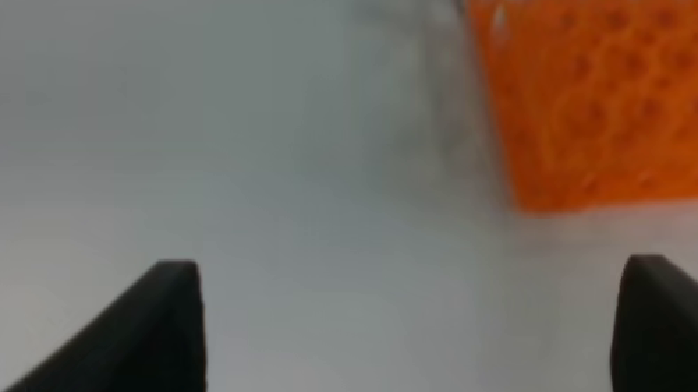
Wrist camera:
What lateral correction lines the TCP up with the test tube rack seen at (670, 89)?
17.0 cm to the right
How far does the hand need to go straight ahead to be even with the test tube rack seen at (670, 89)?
37.8 cm
